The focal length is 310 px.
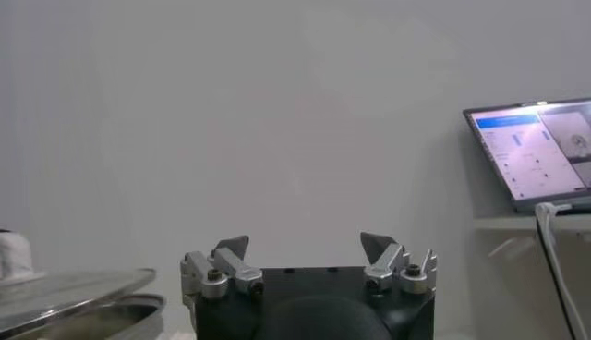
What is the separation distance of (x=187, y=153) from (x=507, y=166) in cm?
67.1

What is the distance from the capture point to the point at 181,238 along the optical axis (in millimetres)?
624

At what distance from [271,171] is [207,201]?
15.1cm

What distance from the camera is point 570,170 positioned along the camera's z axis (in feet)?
2.067

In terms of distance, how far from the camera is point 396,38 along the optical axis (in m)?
0.719

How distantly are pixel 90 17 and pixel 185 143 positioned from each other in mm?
343

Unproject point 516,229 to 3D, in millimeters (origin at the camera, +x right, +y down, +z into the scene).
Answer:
(409, 101, 562)

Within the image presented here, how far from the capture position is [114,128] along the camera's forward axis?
63.3 cm

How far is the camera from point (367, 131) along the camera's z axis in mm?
689

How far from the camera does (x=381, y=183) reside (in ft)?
2.230

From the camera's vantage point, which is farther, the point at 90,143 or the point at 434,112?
the point at 434,112

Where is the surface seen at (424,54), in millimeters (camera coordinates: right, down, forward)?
(303, -290, 723)

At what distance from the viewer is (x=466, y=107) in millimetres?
722

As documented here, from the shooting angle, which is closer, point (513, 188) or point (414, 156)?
point (513, 188)

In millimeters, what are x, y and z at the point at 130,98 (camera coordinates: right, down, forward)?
(-355, -164, 644)

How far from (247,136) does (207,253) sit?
261 mm

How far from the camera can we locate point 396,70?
711 mm

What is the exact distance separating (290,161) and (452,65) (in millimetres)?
460

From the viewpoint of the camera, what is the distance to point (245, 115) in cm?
66.6

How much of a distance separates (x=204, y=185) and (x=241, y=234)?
0.130m
